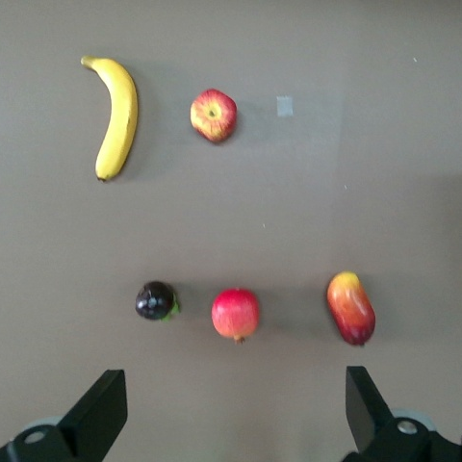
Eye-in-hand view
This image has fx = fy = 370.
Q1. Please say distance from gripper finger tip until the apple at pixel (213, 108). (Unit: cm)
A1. About 44.8 centimetres.

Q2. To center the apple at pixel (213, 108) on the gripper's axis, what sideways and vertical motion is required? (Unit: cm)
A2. Left: 6.0 centimetres, up: 21.1 centimetres.

